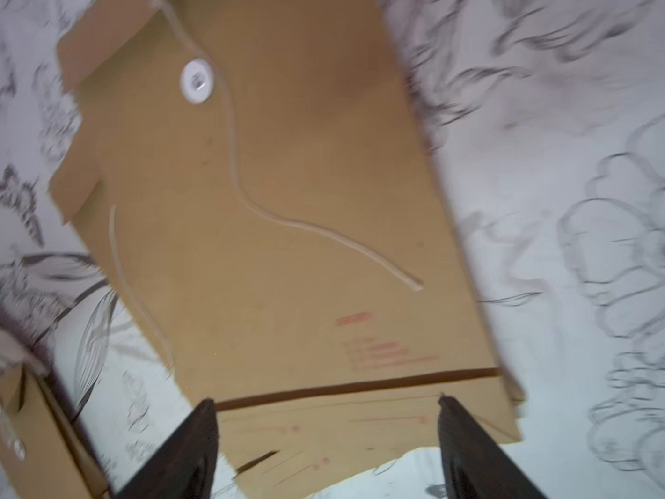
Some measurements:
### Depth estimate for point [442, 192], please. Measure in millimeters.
approximately 171mm

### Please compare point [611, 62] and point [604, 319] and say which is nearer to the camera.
point [611, 62]

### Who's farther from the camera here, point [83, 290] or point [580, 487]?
point [83, 290]

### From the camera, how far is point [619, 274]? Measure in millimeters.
approximately 151mm

